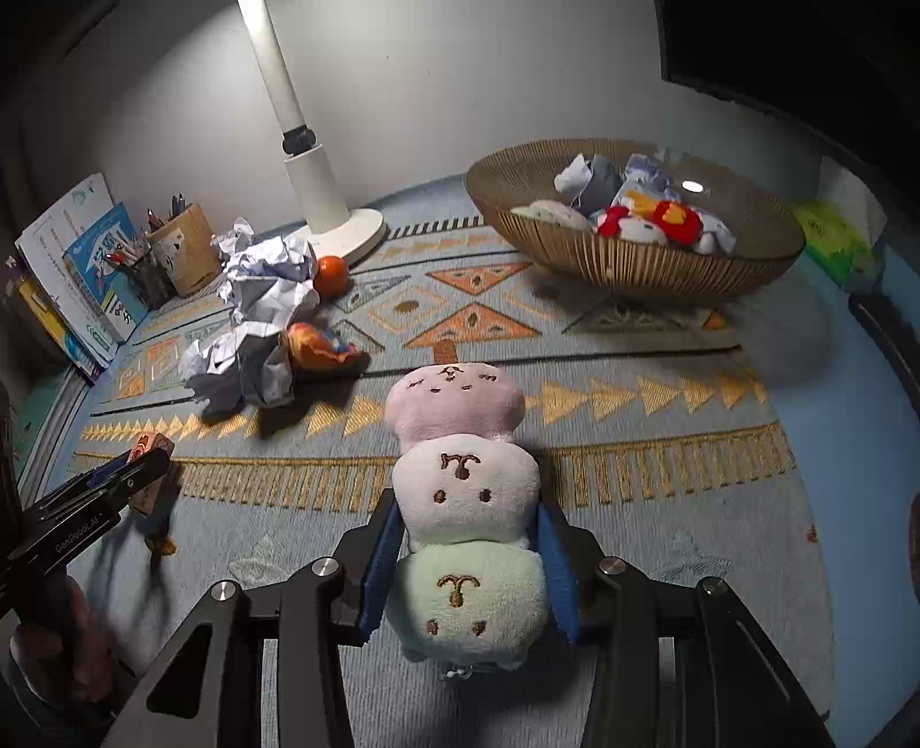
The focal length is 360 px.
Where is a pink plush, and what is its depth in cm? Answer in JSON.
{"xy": [436, 401], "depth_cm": 12.7}
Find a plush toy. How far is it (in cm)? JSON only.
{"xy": [461, 487], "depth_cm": 10.4}
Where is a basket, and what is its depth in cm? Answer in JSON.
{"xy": [509, 178], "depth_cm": 27.7}
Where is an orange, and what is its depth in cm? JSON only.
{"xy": [330, 281], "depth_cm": 26.5}
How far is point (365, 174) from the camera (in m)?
0.36
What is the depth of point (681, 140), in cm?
28.0
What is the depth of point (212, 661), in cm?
4.2
